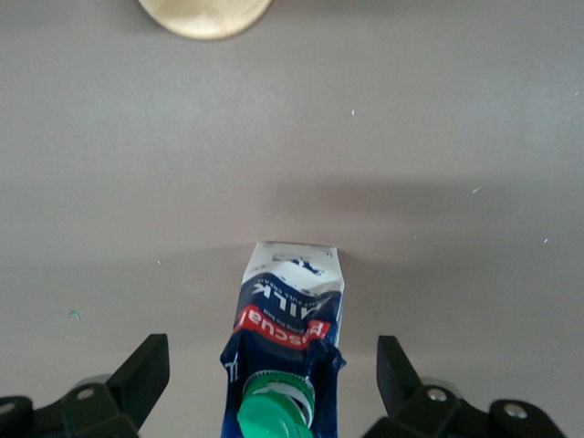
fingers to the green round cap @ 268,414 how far That's about 2.8 centimeters.
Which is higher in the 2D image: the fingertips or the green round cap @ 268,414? The fingertips are higher in the 2D image.
